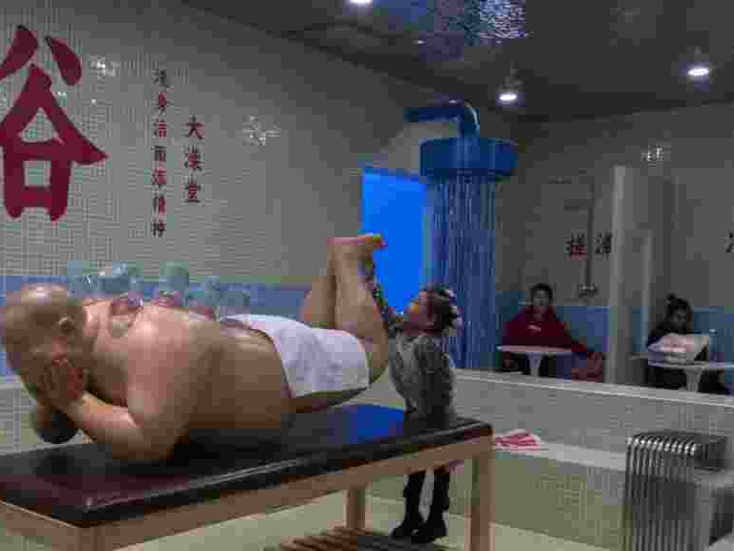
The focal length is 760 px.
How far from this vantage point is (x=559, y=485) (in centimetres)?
308

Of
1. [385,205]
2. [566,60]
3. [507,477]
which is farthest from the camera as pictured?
[385,205]

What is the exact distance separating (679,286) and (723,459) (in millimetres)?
4740

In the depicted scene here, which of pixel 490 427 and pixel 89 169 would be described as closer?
pixel 490 427

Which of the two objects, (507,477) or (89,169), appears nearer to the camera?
(507,477)

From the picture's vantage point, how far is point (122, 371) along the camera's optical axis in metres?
1.65

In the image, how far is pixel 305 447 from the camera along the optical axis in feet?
6.15

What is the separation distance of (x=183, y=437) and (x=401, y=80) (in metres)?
5.24

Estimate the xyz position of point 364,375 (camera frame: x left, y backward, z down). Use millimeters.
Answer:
(6, -2132, 280)

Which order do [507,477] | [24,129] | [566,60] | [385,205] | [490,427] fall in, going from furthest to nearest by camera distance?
1. [385,205]
2. [566,60]
3. [24,129]
4. [507,477]
5. [490,427]

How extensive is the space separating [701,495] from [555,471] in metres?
0.57

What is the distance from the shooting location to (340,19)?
5038 mm

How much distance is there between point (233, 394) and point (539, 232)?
681 cm

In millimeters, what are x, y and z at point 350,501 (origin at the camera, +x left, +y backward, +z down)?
(65, -2989, 887)

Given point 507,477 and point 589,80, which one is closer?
point 507,477

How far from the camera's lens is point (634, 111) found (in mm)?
7542

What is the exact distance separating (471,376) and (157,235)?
2148mm

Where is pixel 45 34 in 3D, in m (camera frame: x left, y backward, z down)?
(1.72, -4.11, -1.28)

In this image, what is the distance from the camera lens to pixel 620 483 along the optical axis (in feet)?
9.58

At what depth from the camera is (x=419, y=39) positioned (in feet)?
17.7

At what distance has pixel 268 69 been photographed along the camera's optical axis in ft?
17.6

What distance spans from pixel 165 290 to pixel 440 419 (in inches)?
37.6

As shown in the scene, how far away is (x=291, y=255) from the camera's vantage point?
5.53m
